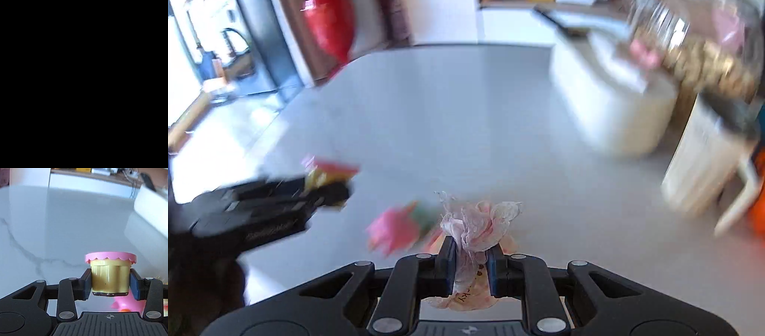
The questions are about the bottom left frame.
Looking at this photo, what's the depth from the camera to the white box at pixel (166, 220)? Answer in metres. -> 0.344 metres.
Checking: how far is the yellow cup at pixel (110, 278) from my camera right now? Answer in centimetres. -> 12.0 centimetres.
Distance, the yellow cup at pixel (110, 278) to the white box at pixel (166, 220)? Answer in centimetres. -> 31.5 centimetres.
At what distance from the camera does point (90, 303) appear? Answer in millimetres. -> 205 millimetres.
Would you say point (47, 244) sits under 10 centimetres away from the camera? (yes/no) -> No.
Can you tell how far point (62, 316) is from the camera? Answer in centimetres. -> 6.5 centimetres.
